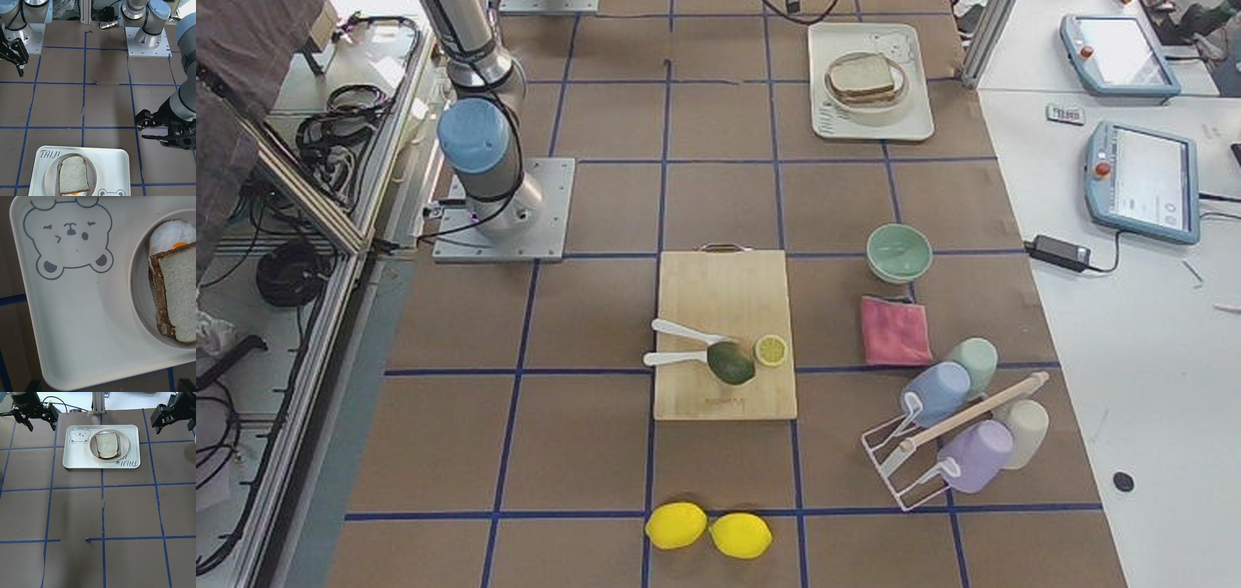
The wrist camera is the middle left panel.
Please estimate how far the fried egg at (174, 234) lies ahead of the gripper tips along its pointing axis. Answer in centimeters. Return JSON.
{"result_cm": 13.6}
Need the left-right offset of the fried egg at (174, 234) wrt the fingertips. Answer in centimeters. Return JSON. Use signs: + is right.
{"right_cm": 9.3}
